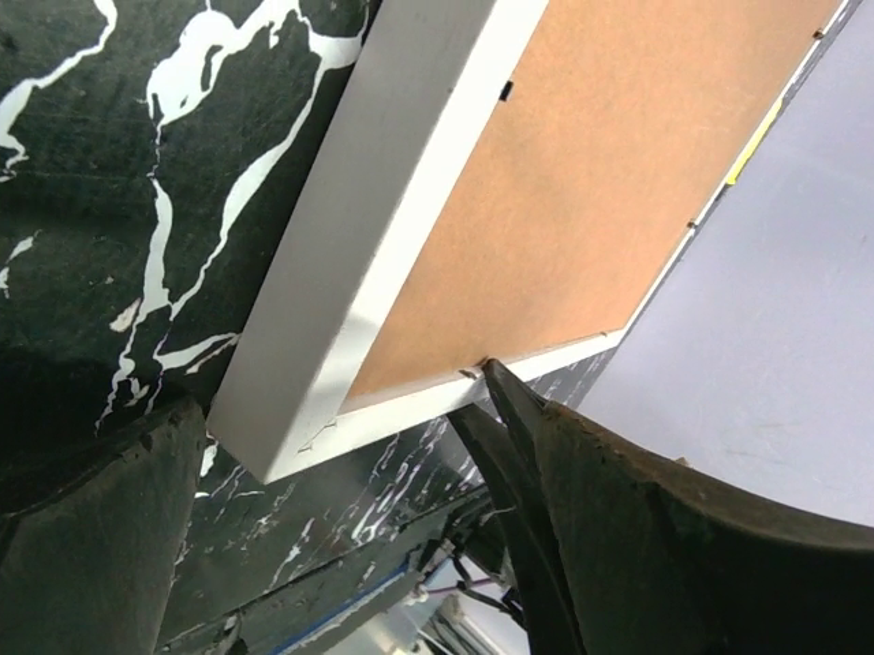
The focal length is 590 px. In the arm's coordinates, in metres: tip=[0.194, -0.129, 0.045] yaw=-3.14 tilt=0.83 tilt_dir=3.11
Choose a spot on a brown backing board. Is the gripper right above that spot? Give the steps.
Brown backing board: pixel (622, 89)
Where the gripper would land: (341, 384)
Error right in the image ≈ 0.146 m
Error up in the image ≈ 0.020 m
Image right, in the arm's axes = (cos(yaw), sin(yaw)) = (cos(-3.14), sin(-3.14)) = (-1.000, -0.002)
Image up, in the arm's axes = (-sin(yaw), cos(yaw)) = (0.002, -1.000)
Move = error right * image right + error up * image up = 0.146 * (-1.000, -0.002) + 0.020 * (0.002, -1.000) = (-0.146, -0.020) m
New position = tip + move = (0.194, -0.129) + (-0.146, -0.020) = (0.048, -0.149) m
Distance to move = sqrt((-0.146)^2 + (-0.020)^2) = 0.147 m
Lined up (within 0.02 m)? 0.147 >= 0.02, so no
